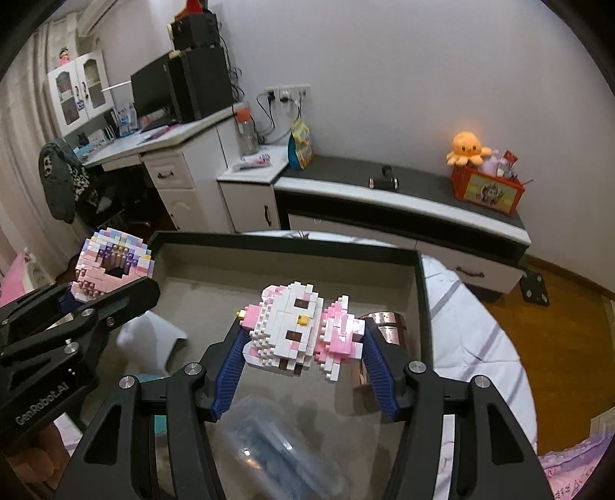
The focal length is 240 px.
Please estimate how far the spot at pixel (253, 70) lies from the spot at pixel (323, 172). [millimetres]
687 mm.
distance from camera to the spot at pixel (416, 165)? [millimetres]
1013 mm.
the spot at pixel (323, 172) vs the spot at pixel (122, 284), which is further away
The spot at pixel (323, 172).
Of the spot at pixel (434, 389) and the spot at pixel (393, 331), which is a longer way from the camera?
The spot at pixel (393, 331).
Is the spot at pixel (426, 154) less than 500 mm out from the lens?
No.
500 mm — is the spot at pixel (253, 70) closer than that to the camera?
No.
